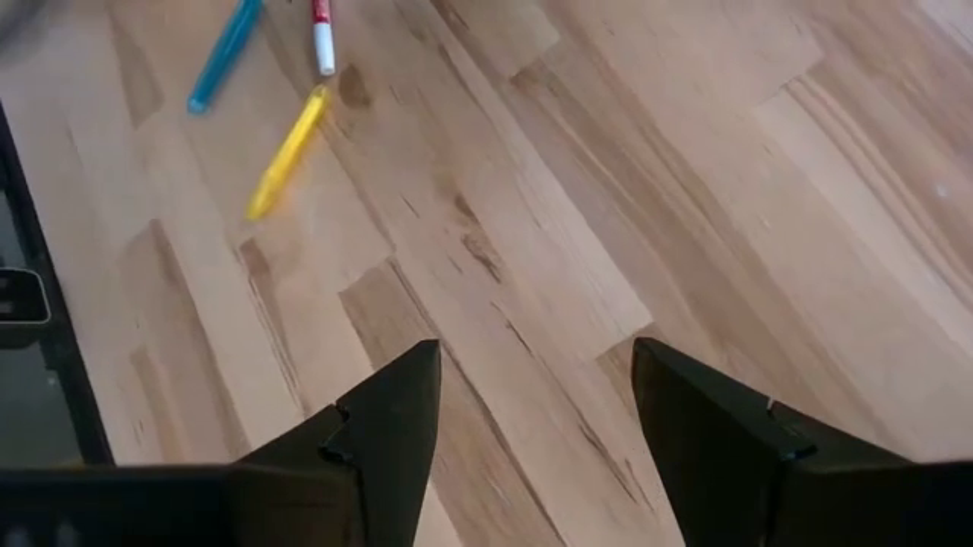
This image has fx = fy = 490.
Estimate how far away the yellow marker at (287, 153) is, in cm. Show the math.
Actual size ≈ 8.9 cm
Opposite edges: (252, 219), (324, 86)
Size in the image = √((324 − 252)² + (219 − 86)²) = 151 px
Distance from the camera = focal length × actual size / size in the image = 490 × 8.9 / 151 = 28.9 cm
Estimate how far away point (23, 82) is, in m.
0.381
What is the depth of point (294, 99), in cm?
30.0
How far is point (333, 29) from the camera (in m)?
0.299
